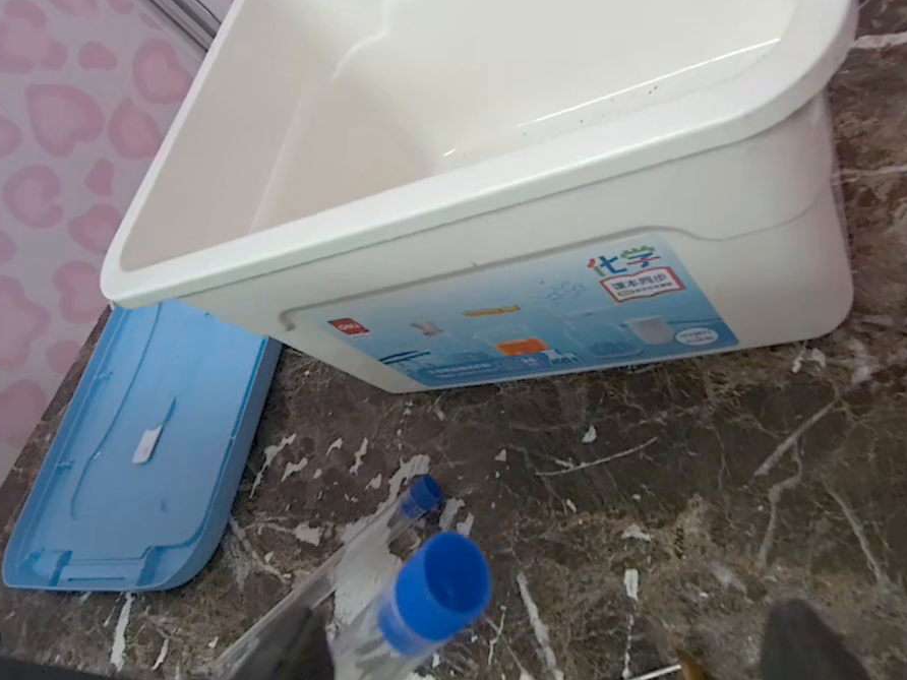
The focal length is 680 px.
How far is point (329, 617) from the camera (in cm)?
36.8
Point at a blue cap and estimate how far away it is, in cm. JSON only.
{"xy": [439, 595], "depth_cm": 12.0}
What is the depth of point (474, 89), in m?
0.458
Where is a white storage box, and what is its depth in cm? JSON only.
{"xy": [576, 18], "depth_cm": 40.7}
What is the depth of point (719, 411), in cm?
31.3
